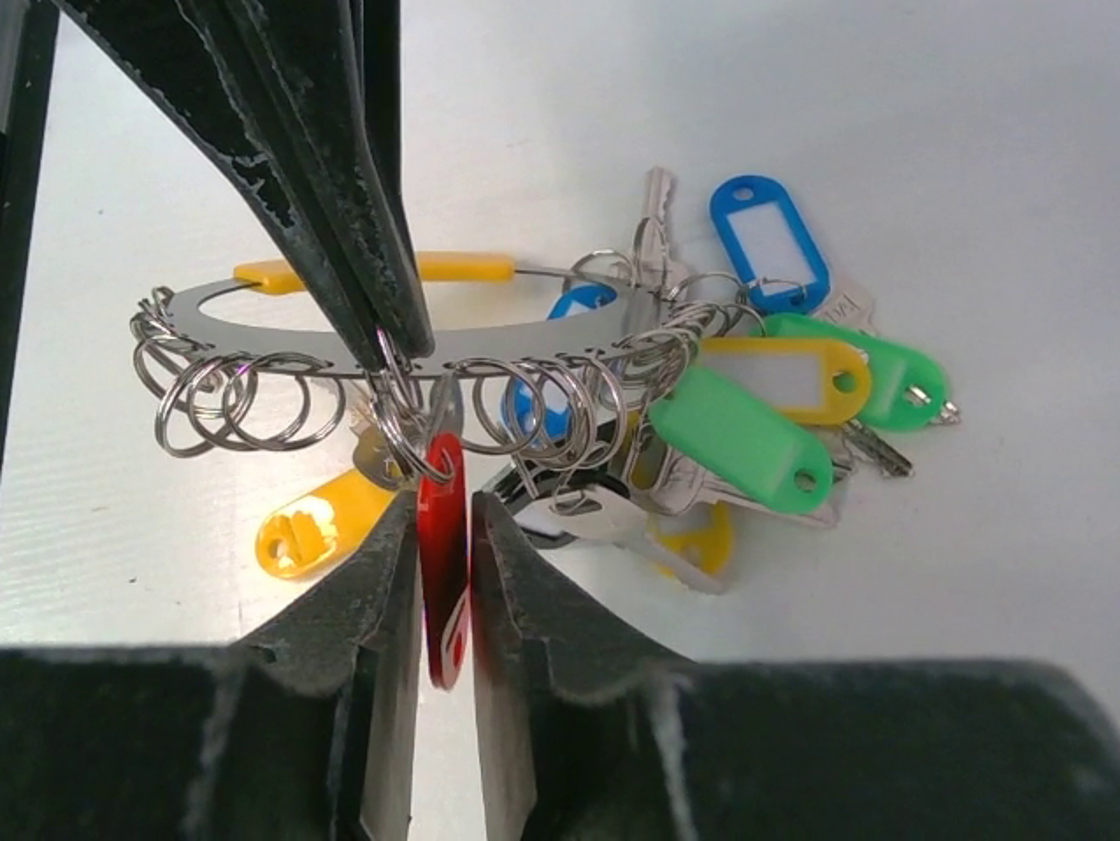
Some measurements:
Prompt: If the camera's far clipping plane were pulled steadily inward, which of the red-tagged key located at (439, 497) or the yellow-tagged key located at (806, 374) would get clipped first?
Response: the yellow-tagged key

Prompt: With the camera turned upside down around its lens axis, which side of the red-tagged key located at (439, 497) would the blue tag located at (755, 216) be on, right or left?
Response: left

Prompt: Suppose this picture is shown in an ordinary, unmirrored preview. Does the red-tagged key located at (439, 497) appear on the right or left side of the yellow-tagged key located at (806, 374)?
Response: left

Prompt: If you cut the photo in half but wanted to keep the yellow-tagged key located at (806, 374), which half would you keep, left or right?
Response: right

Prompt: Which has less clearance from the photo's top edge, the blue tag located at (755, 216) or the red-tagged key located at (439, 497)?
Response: the blue tag

